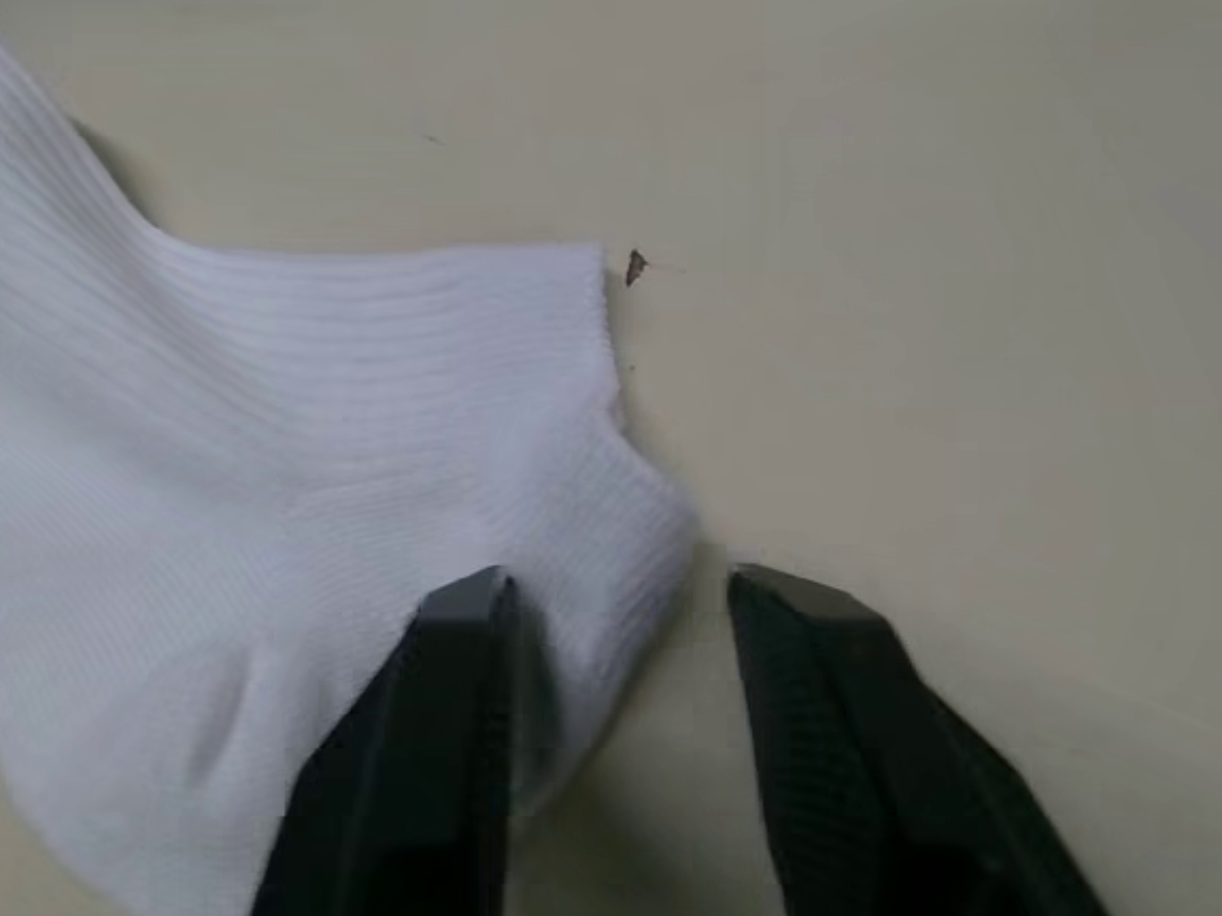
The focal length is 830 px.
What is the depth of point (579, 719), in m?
0.095
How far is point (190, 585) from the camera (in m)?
0.102
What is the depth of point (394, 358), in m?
0.113
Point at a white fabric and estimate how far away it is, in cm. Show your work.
Pixel: (181, 472)
Edge pixels: (65, 861), (292, 256)
Apparent span = √((292 − 65)² + (861 − 256)²) = 646 px
Real span ≈ 8.4 cm
Depth = focal length × real span / apparent span = 830 × 8.4 / 646 = 10.8 cm
